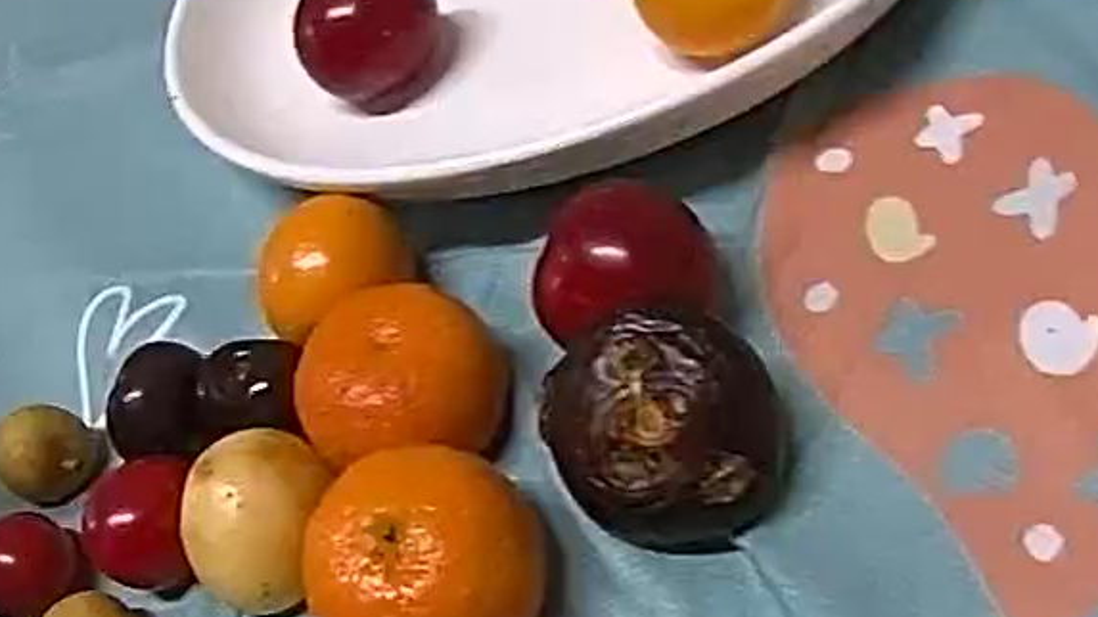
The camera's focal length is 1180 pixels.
- Suppose the pale yellow fruit at pixel column 246, row 501 and the brown wrinkled fruit at pixel column 662, row 414 switched positions. On which side of the pale yellow fruit at pixel column 246, row 501 would the brown wrinkled fruit at pixel column 662, row 414 then be, right or left?
- Left
- To approach the pale yellow fruit at pixel column 246, row 501 from the side facing the brown wrinkled fruit at pixel column 662, row 414, do I come in from the left or right, in the camera view?
- Right
